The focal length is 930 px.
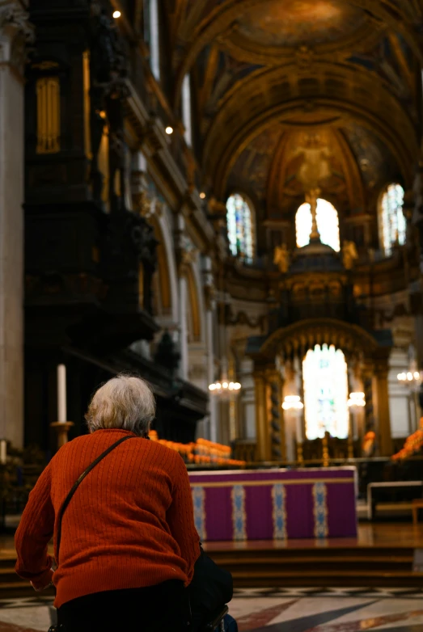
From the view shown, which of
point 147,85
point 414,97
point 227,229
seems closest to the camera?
point 147,85

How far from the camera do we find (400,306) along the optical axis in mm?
33594

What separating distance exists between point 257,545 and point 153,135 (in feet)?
43.5

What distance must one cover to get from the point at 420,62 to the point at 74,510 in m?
26.0

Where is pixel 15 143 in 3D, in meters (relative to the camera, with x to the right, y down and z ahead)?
(-2.58, -2.28, 12.23)

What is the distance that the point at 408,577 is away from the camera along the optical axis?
301 inches

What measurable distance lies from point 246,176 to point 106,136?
2253cm

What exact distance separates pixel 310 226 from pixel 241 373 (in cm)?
658

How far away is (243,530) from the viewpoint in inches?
388

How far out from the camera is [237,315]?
3434 cm

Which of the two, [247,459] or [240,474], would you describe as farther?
[247,459]

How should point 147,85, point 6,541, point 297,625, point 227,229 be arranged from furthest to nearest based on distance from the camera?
point 227,229
point 147,85
point 6,541
point 297,625

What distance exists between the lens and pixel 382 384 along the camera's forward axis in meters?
29.2

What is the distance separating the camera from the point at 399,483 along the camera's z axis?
43.8 ft

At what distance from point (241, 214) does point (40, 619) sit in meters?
30.3

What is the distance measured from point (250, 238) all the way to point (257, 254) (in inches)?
29.3

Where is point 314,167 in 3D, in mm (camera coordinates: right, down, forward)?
(3866, -5585, 34906)

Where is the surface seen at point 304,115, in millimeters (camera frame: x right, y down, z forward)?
(3366, -7273, 33562)

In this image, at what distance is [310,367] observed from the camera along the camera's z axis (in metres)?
32.1

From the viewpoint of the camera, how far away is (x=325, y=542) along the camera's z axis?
9.09 metres

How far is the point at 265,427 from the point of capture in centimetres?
2914

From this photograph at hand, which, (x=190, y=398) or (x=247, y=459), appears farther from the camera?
(x=247, y=459)

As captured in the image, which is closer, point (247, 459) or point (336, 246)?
point (247, 459)
